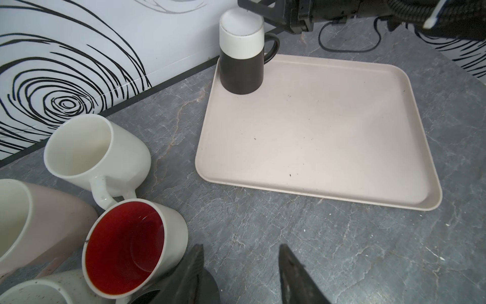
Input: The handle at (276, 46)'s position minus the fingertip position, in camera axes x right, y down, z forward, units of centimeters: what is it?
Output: (6.7, -24.6, 23.4)
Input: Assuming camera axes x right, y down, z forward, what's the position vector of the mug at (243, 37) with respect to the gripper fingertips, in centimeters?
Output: (0.4, -21.0, 15.2)
